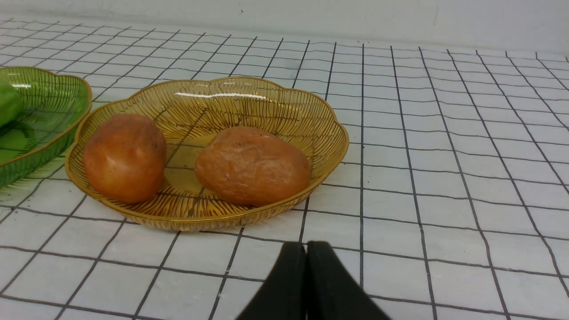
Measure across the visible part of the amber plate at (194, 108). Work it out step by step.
True span ≈ 23.9 cm
Edges: (65, 163), (348, 145)
Span in pixels = √((348 - 65)² + (163 - 145)²) = 284 px
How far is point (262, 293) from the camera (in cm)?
8.7
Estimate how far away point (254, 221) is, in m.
0.311
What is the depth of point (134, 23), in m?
0.775
